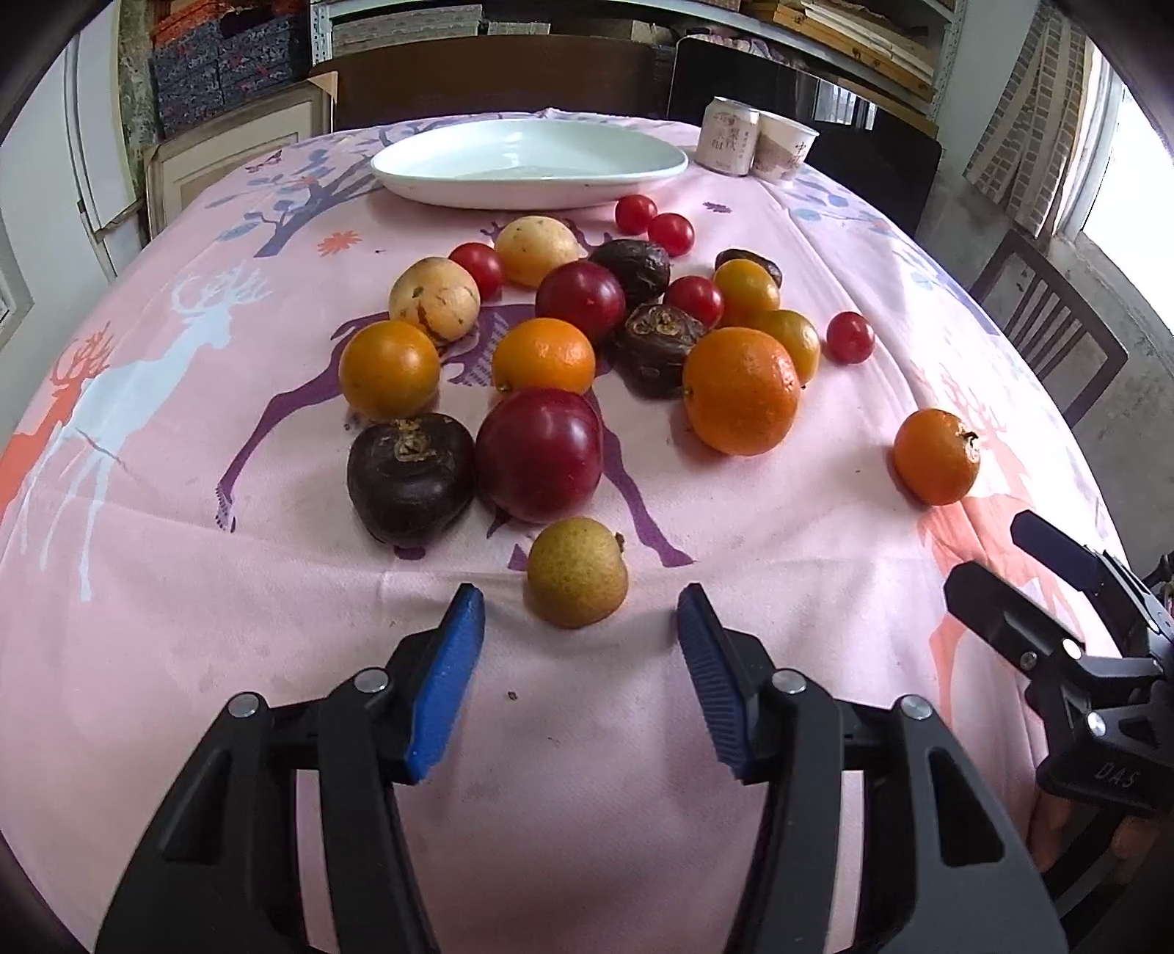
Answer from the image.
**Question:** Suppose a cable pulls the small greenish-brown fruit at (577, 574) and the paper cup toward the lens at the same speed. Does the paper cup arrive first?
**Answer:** no

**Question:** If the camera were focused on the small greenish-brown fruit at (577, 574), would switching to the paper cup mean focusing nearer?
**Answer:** no

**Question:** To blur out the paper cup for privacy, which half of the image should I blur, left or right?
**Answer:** right

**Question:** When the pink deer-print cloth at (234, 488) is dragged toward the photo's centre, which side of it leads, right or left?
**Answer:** right

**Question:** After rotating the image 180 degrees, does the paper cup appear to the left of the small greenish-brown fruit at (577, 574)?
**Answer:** yes

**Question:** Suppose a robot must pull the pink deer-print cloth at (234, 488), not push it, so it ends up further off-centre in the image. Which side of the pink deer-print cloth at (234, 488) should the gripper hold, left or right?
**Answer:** left

